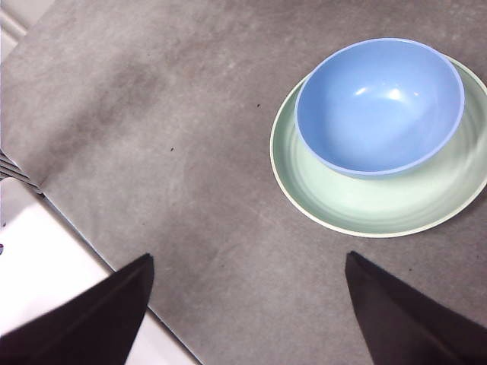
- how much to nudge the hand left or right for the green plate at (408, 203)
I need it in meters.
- Right by 0.14 m
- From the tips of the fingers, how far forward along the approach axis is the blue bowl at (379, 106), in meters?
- About 0.25 m
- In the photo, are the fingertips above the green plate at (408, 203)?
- No
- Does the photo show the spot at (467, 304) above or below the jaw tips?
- Below
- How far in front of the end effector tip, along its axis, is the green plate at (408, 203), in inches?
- About 7 in
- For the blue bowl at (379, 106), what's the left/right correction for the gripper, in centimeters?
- Right by 13 cm
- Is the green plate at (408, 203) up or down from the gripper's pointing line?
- Down
